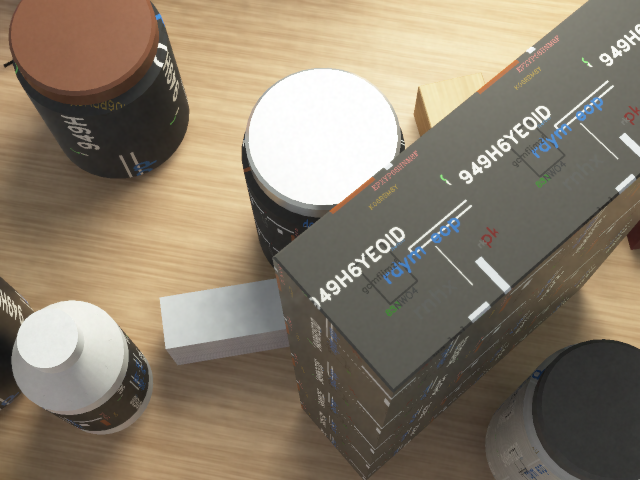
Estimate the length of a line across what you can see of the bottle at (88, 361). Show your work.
True span: about 5.6 cm
Opposite edges: (43, 407), (120, 329)
Span in the image = sqrt((120 - 43)^2 + (407 - 329)^2) = 110 px
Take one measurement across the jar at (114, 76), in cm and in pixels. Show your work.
True span: about 8.5 cm
Opposite edges: (32, 102), (174, 58)
Span in the image = sqrt((174 - 32)^2 + (102 - 58)^2) = 149 px
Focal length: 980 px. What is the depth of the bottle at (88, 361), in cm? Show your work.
Depth = focal length * true span / span in the image = 980 * 5.6 / 110 = 49.9 cm
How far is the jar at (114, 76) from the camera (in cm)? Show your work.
Depth = focal length * true span / span in the image = 980 * 8.5 / 149 = 55.9 cm
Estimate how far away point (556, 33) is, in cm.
33.8
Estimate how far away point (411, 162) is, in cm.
32.3
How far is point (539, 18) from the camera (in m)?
0.681
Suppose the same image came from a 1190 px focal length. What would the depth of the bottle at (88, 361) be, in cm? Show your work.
Depth = focal length * true span / span in the image = 1190 * 5.6 / 110 = 60.6 cm
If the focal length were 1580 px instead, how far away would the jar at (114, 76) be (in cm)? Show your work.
Depth = focal length * true span / span in the image = 1580 * 8.5 / 149 = 90.1 cm
